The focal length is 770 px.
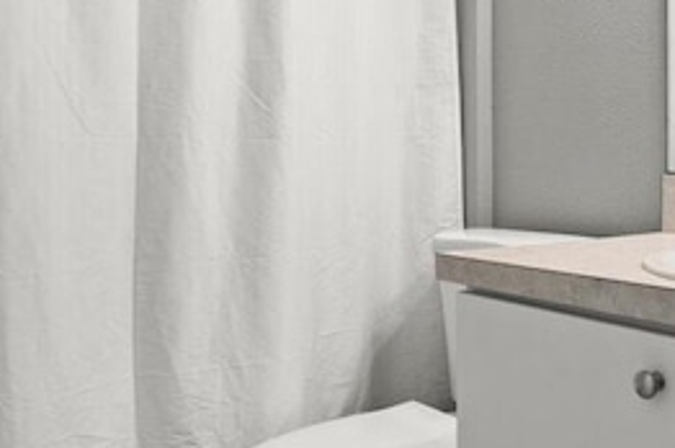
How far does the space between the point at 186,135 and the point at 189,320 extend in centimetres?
36

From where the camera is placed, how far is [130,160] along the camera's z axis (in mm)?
1523

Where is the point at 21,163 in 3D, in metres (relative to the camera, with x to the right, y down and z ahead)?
(-0.51, -0.11, 1.44)

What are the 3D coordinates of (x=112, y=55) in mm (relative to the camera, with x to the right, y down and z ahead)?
(-388, -310, 1492)

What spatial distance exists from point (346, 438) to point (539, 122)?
793mm

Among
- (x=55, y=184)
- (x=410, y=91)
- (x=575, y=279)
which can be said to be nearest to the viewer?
(x=575, y=279)

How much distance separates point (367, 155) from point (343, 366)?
47cm

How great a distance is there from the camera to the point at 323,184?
67.4 inches

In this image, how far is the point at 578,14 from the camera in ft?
5.17

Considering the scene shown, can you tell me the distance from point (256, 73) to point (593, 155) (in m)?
0.72

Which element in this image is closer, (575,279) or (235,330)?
(575,279)

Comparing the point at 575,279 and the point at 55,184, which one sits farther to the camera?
the point at 55,184

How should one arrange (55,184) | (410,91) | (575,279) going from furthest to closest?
(410,91), (55,184), (575,279)

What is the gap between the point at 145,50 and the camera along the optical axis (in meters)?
1.56

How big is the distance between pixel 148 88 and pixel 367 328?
69cm

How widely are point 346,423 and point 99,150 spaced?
698 mm

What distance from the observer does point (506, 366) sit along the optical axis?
97 cm

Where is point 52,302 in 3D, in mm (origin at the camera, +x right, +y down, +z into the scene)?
(-463, 127, 1477)

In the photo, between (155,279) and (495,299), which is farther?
(155,279)

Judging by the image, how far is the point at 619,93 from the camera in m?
1.49

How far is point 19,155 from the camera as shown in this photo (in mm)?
1435

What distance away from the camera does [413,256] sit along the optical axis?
1.82 m

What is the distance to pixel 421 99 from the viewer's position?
1.81 m
